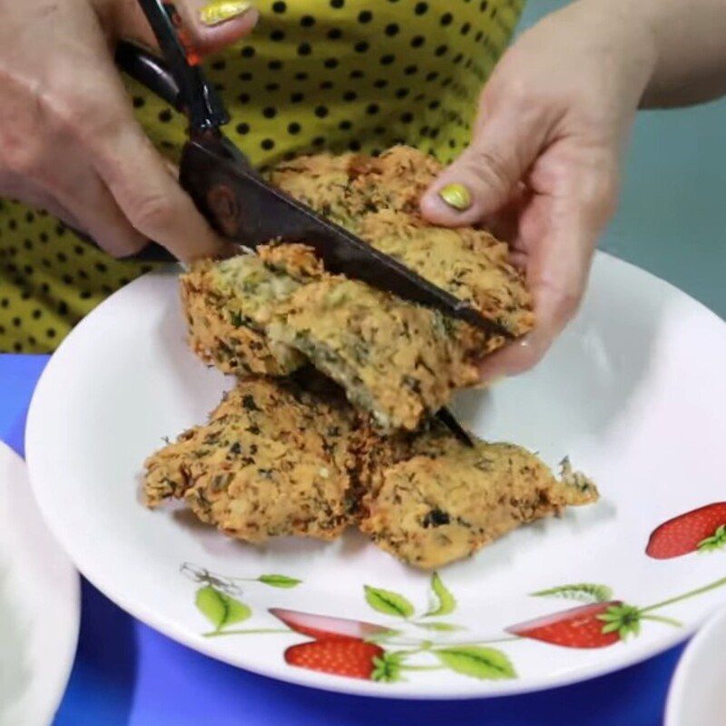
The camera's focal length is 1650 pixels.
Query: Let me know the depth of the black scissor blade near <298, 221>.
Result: 53.6 cm
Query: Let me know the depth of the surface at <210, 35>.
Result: 56.6 cm
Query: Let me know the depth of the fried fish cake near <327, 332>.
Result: 52.7 cm
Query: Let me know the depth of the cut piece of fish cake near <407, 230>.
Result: 56.3 cm
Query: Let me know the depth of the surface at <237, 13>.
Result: 57.0 cm
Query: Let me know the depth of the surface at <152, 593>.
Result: 49.1 cm
